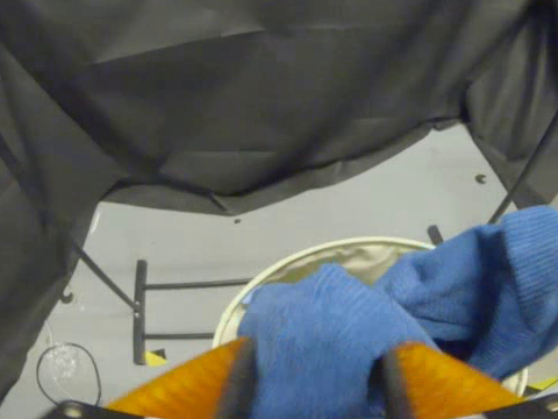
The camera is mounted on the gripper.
Of the point at (503, 28) and the point at (108, 326), which has the smaller depth?
Options: the point at (503, 28) | the point at (108, 326)
the point at (503, 28)
Which sits closer to the camera, the point at (224, 354) or the point at (409, 158), in this frame?
Options: the point at (409, 158) | the point at (224, 354)
the point at (224, 354)
For this image, determine the depth of the point at (424, 373).
Options: 6.0 in | 8.8 in | 4.1 in
4.1 in
Distance of the point at (192, 92) from the lens?
Options: 51.1 in | 32.8 in | 21.1 in
32.8 in
From this vantage point, how far off is the point at (493, 171)?
Options: 14.6 in | 71.4 in | 42.0 in | 24.7 in
42.0 in
